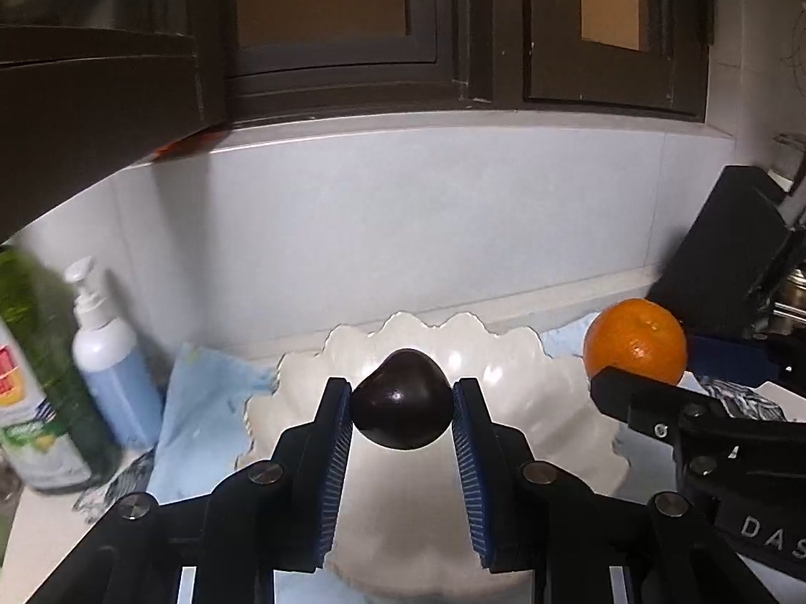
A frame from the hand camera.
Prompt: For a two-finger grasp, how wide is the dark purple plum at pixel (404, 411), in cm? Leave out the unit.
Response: 2.8

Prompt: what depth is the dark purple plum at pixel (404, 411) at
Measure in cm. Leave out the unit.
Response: 11.3

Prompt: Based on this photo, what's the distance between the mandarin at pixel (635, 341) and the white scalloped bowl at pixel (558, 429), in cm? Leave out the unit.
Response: 22.3

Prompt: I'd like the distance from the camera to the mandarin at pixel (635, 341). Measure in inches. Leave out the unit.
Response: 5.7

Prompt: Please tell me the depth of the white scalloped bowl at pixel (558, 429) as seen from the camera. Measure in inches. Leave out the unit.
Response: 13.2

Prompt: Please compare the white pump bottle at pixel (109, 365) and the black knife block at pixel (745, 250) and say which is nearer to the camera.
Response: white pump bottle

